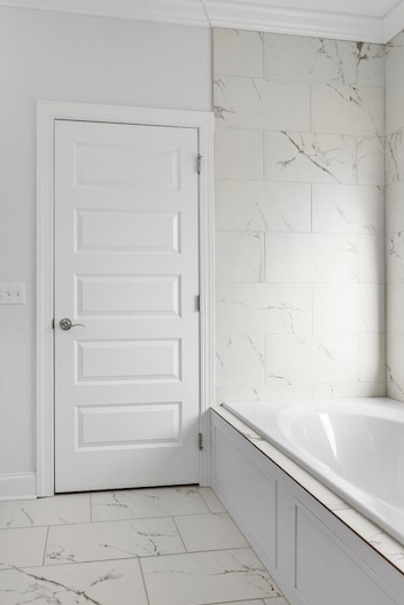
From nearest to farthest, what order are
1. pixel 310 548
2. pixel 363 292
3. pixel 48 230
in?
pixel 310 548 < pixel 48 230 < pixel 363 292

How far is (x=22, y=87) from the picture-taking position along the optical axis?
2377 mm

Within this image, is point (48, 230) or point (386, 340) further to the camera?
point (386, 340)

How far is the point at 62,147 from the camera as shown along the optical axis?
2.44m

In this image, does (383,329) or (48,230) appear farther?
(383,329)

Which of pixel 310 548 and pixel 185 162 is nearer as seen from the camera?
pixel 310 548

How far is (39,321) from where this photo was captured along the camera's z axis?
243cm

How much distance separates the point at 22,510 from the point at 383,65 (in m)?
3.11

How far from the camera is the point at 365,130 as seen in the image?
2.92 m

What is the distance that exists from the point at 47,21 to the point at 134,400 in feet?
6.61

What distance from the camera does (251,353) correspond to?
2.77m

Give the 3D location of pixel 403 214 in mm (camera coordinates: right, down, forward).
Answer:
(1088, -488, 2845)

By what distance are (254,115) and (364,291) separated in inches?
46.4

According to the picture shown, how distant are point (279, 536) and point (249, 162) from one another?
184cm

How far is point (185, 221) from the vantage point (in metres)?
2.64

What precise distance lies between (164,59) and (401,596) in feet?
8.16

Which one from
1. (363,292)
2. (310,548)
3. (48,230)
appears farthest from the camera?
(363,292)

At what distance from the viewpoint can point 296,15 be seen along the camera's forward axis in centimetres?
272

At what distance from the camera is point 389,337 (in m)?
2.99

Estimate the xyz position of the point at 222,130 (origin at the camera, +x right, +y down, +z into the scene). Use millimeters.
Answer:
(100, -941, 2681)

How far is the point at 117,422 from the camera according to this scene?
2579 mm

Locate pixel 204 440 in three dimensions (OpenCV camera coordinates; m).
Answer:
(0.00, 0.74, 2.71)

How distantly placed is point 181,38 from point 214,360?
1.74 meters
